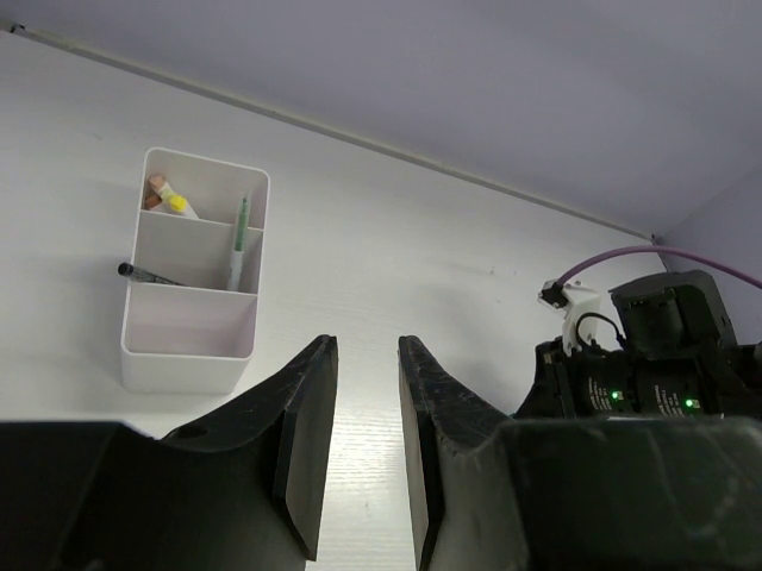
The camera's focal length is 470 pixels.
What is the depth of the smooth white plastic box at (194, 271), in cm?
38.4
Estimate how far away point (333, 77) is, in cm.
66.7
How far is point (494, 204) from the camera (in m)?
0.76
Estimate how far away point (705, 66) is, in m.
0.69
